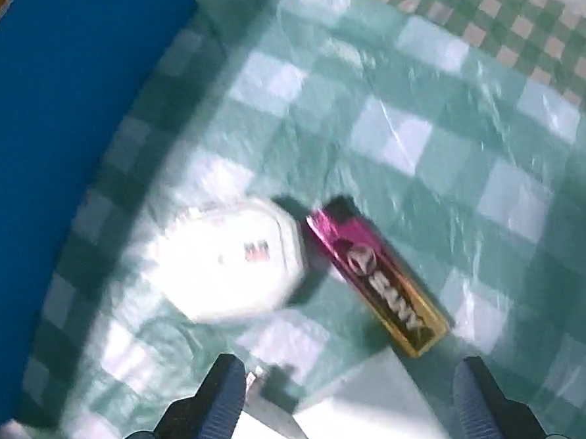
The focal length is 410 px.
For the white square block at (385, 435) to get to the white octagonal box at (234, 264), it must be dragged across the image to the left.
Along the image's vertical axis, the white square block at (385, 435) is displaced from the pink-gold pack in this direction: down.
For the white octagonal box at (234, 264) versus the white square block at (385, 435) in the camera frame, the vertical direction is up.
